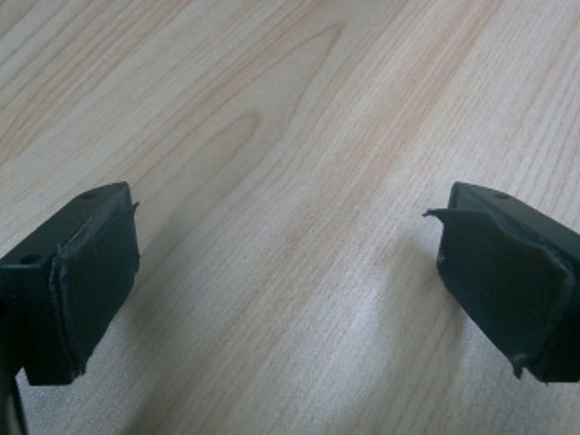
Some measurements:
the spot at column 370, row 207 depth from viewpoint: 4in
Euclidean distance the spot at column 559, row 55 to the spot at column 370, row 207: 4in
the spot at column 328, row 274 → the spot at column 530, row 67 length: 4in
the spot at column 220, row 207 z distance from camera: 4in
nearer the camera, the spot at column 559, row 55 or the spot at column 365, row 193: the spot at column 365, row 193
the spot at column 530, row 67 camera range: 6in
the spot at column 425, row 187 distance to camera: 5in
